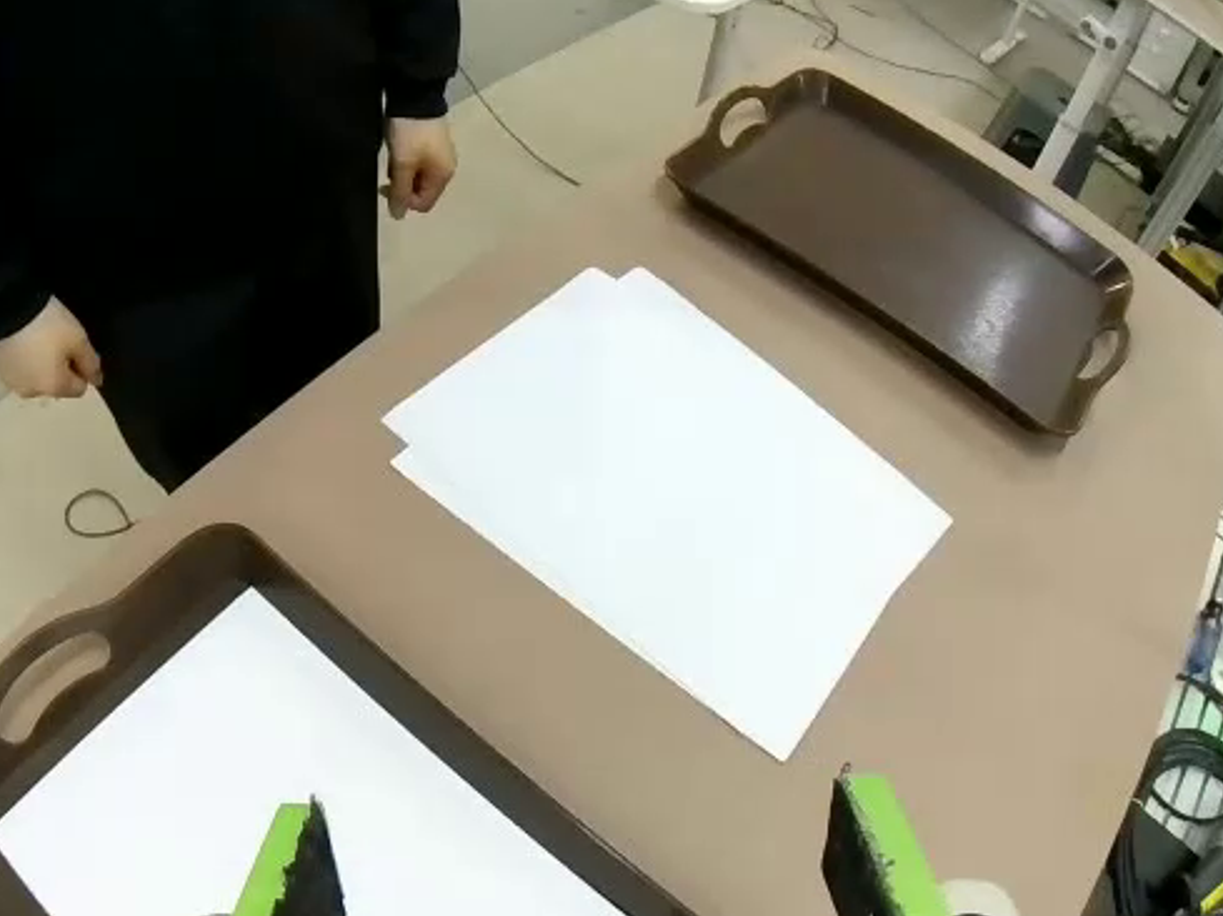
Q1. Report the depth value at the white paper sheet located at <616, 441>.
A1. 580mm

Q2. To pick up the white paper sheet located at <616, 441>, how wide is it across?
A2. 315mm

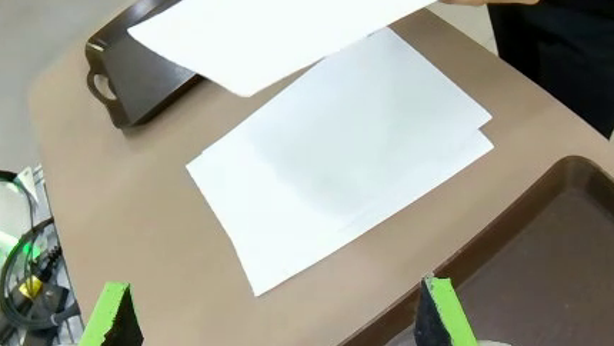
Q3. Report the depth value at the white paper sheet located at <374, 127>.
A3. 586mm

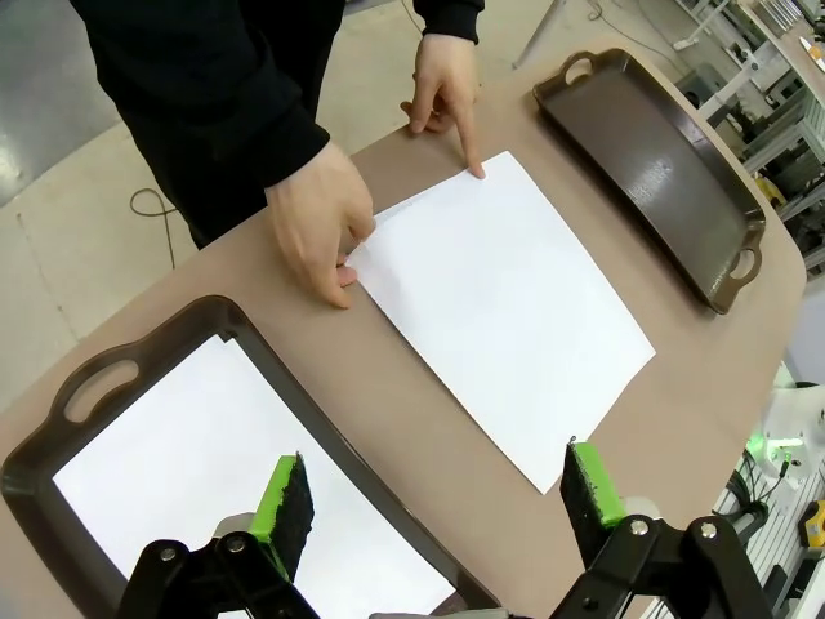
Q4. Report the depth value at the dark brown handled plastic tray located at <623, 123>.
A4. 599mm

